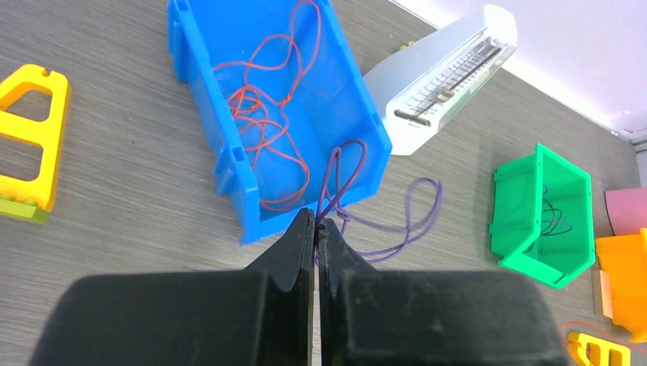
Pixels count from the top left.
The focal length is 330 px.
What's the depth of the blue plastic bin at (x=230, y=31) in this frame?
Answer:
About 0.352 metres
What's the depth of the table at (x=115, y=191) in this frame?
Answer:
About 0.311 metres
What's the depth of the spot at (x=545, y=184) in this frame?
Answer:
About 0.538 metres
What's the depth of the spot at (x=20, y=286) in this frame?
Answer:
About 0.266 metres
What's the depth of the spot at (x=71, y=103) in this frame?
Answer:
About 0.315 metres
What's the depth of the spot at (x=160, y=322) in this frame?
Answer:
About 0.031 metres
